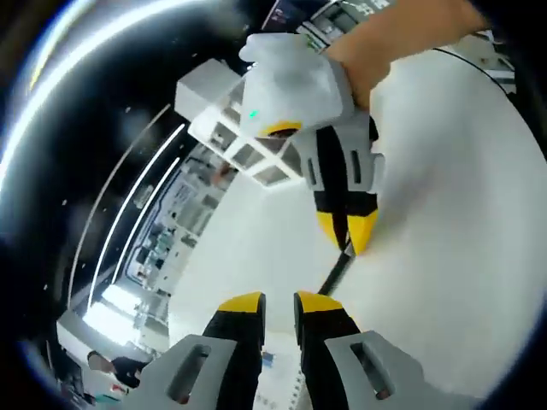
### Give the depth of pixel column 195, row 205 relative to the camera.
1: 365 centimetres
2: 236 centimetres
2

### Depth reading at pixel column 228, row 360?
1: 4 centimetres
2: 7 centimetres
1

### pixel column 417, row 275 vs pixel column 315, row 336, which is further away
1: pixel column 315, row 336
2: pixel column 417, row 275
2

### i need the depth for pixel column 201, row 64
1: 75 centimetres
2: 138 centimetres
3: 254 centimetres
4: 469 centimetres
3

